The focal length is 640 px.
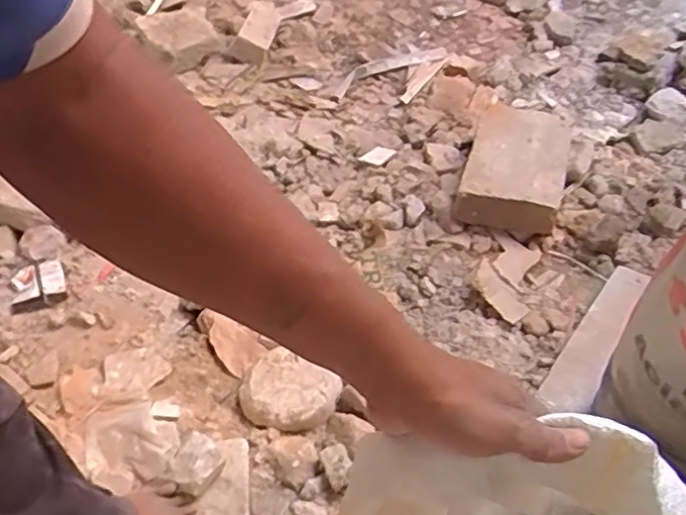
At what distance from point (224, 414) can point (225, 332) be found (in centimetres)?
16.4

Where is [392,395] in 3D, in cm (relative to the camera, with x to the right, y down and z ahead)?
(2.8, 7.9, 36.4)

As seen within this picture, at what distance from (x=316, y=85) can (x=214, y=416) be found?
906 mm

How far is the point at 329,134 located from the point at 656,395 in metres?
1.024

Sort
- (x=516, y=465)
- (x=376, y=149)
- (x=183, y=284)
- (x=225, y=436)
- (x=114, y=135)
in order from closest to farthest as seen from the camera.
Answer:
(x=114, y=135) → (x=183, y=284) → (x=516, y=465) → (x=225, y=436) → (x=376, y=149)

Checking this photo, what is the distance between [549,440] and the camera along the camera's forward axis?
0.380 m

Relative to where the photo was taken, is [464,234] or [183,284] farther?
[464,234]

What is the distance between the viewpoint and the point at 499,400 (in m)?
0.365

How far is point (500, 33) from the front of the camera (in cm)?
156.8

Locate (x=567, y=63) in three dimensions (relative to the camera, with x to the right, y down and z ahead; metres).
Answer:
(0.502, -0.434, 1.428)

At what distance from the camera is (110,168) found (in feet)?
0.992

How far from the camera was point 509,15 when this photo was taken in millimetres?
1599

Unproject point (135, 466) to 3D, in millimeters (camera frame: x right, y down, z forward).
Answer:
(-315, 317, 970)

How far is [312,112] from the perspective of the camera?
5.086 ft

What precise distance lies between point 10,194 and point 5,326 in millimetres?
304

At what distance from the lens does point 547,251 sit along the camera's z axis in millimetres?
1193

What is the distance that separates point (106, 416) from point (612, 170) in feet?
3.336

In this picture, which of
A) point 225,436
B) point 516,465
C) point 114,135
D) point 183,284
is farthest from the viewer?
point 225,436

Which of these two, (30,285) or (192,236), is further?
(30,285)

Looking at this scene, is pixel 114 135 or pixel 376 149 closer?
pixel 114 135

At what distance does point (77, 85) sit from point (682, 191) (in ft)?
3.777

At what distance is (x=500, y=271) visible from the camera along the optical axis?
114.0 cm

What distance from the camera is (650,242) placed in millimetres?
1124
